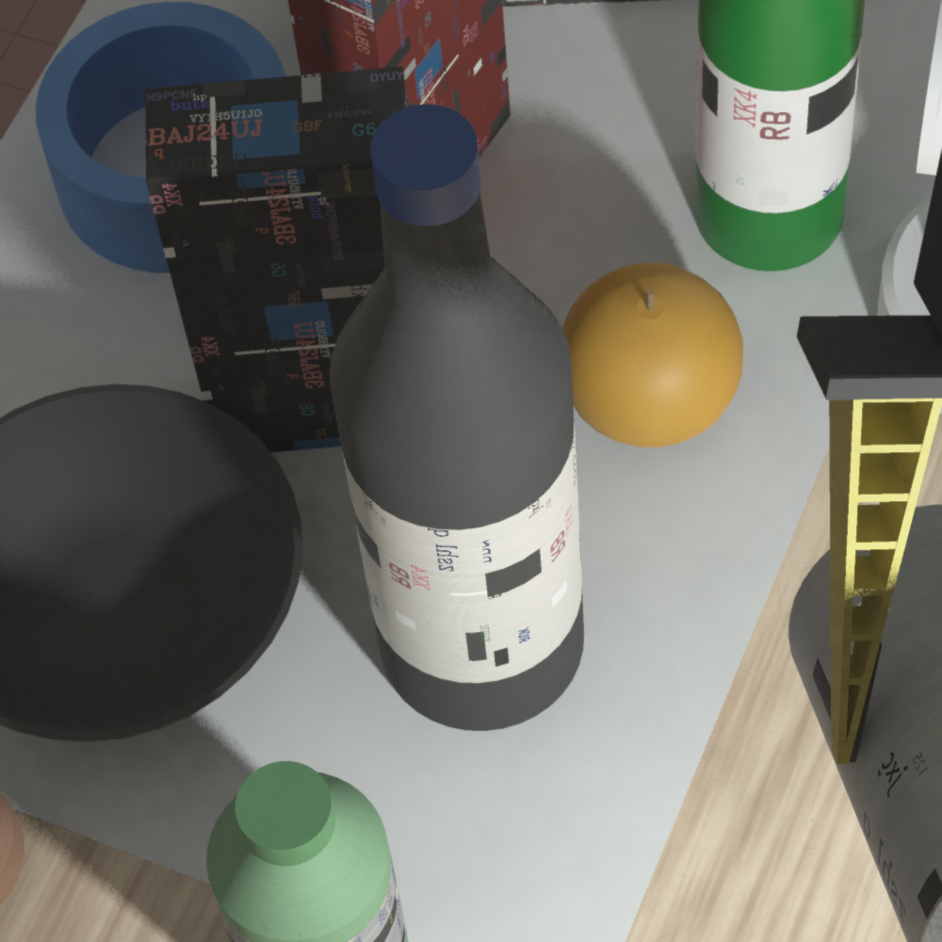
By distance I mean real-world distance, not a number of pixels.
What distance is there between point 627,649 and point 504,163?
22.8 cm

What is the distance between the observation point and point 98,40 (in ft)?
3.741

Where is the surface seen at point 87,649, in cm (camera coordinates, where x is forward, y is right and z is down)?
(105.0, -14.3, 6.6)

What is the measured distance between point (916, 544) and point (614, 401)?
14.59 inches

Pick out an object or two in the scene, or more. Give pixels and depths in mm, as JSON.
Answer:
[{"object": "bottle", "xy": [303, 862], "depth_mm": 881}]

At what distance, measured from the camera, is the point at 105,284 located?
113.8 cm

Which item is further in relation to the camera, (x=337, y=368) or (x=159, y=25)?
(x=159, y=25)

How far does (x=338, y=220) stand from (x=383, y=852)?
0.708 ft

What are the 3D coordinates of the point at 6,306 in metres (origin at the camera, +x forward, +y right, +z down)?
(1.135, -0.187, -0.066)

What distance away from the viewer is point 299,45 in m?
1.049

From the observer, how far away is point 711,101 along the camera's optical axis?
3.449 feet

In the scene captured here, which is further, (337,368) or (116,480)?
(116,480)

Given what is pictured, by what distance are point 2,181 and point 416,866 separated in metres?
0.353

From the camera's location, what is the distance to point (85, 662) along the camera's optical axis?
3.436ft

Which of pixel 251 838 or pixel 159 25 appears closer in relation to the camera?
pixel 251 838

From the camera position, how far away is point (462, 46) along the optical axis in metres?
1.090

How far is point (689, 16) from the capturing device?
1191 mm

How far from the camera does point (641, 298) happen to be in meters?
1.043
